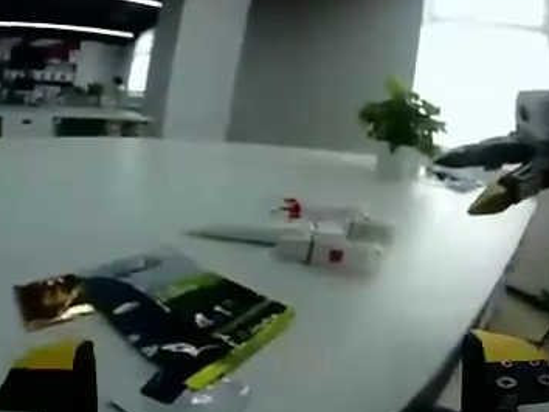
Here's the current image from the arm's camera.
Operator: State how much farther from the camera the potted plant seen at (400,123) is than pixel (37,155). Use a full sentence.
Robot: How much farther the potted plant seen at (400,123) is than pixel (37,155) from the camera: 1.6 ft.
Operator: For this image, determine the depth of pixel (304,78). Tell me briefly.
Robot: The range from the camera to pixel (304,78) is 10.8 ft.
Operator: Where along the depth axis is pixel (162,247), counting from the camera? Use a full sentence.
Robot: In this image, the depth of pixel (162,247) is roughly 1.1 ft.
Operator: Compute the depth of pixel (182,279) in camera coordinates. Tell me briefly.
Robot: From the lens, pixel (182,279) is about 0.9 ft away.
